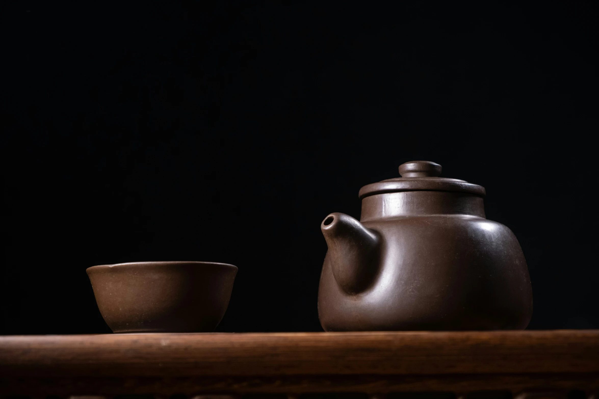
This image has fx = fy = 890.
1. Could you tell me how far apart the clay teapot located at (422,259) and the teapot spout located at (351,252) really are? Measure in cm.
3.3
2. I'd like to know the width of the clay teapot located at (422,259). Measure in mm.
93
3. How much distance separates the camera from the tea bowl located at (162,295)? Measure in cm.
41.9
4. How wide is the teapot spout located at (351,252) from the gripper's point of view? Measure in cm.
2.5
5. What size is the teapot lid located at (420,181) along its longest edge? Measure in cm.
6.1
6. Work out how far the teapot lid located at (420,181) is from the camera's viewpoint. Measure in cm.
43.7
